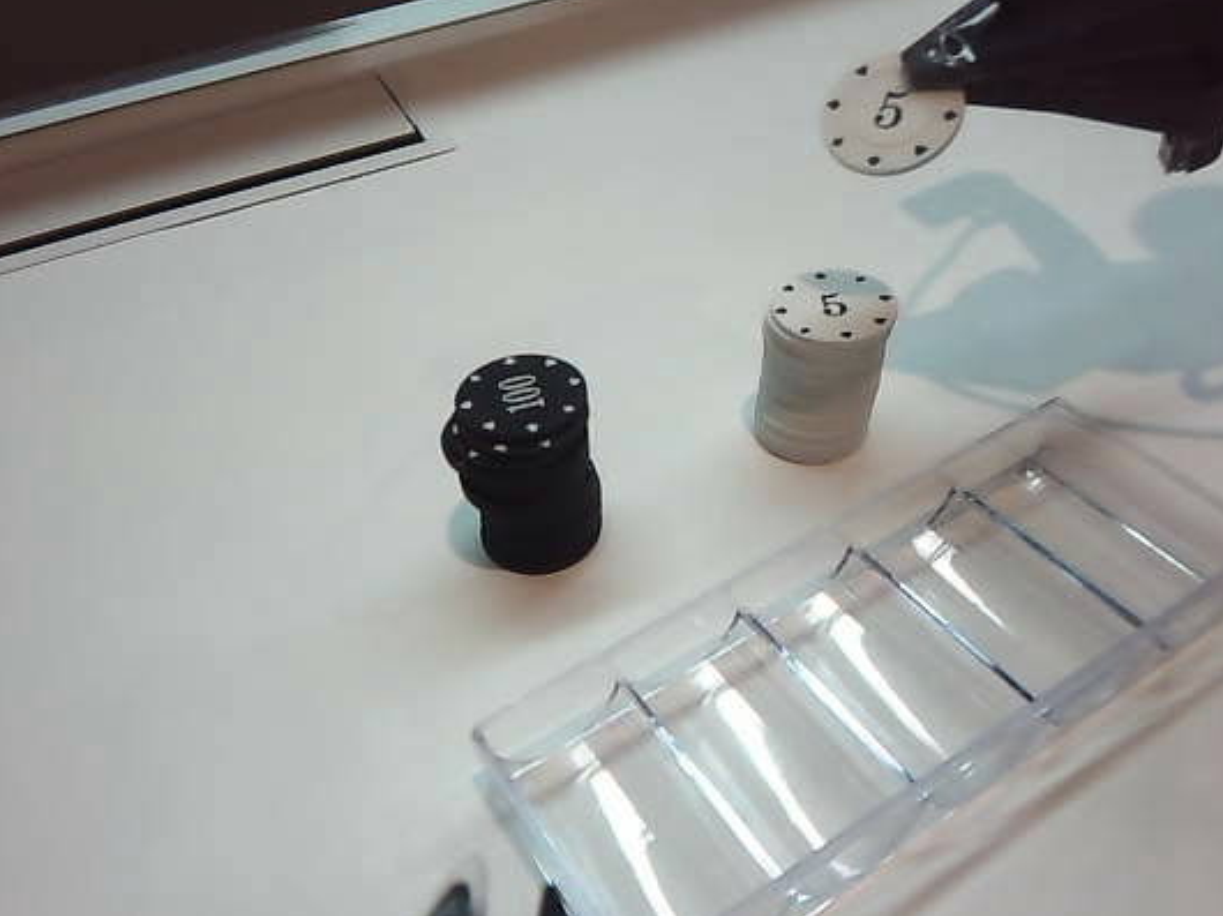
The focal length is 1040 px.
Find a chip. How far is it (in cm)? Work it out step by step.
Pixel: (891, 116)
Edges: (831, 93), (942, 151)
Size in pixels = sqrt((942 - 831)^2 + (151 - 93)^2) = 125 px
Physical size: about 3.6 cm
Depth = focal length * physical size / size in pixels = 1040 * 3.6 / 125 = 30.0 cm
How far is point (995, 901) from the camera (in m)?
0.238
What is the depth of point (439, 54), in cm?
60.5
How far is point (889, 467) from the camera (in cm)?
34.1
